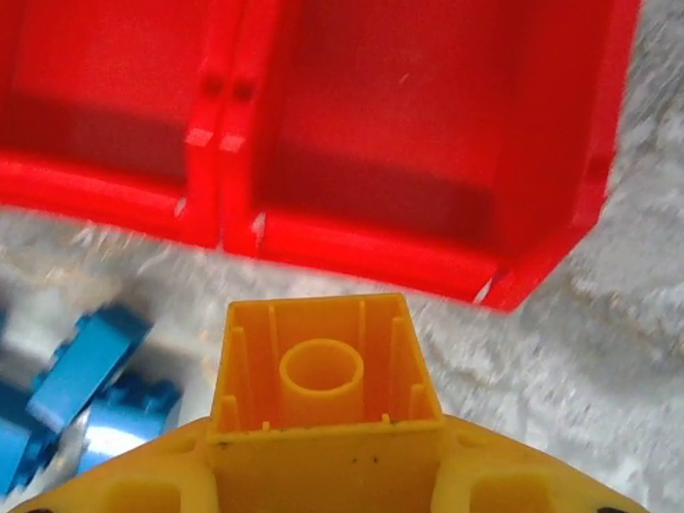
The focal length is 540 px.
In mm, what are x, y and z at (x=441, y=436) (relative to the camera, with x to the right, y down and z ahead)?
(13, 24, 74)

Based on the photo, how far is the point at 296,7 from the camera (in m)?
0.207

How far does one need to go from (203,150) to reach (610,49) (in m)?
0.129

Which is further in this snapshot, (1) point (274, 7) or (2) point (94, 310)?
(2) point (94, 310)

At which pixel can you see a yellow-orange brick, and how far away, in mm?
(321, 356), 88 mm

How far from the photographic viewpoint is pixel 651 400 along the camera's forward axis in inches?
10.22

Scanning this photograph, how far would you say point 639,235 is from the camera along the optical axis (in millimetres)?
252

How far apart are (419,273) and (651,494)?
0.550ft

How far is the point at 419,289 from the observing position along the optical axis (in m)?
0.217

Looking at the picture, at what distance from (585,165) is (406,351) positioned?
0.113m

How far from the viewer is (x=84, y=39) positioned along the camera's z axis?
0.230 meters

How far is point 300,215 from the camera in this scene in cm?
19.9

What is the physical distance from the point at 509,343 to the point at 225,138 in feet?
0.539

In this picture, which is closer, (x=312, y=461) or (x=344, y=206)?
(x=312, y=461)

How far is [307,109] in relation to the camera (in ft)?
0.779

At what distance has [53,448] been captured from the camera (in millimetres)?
237

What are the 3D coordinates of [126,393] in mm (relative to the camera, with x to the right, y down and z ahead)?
(-92, 58, 226)

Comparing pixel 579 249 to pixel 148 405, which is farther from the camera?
pixel 579 249
